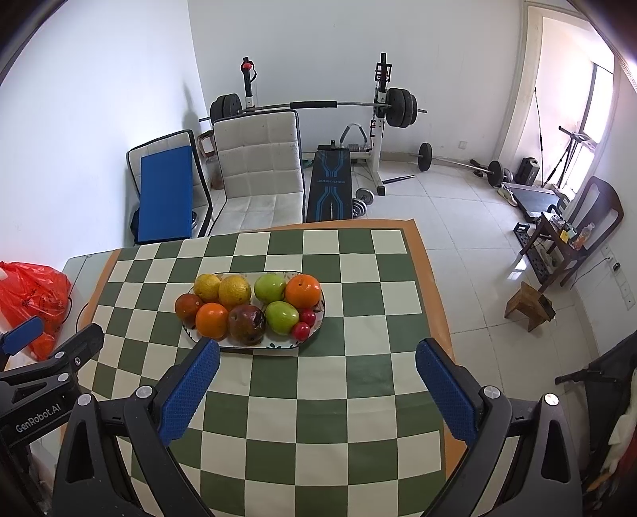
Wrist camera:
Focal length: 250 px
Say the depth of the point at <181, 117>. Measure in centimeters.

Approx. 134.4 cm

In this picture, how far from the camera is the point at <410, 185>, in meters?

Approx. 1.928 m

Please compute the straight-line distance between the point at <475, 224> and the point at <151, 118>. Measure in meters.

Approx. 2.398 m

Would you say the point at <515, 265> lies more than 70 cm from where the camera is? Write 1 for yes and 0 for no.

1

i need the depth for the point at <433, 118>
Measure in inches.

Approx. 71.0 in

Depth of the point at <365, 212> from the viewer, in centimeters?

Approx. 160.5 cm

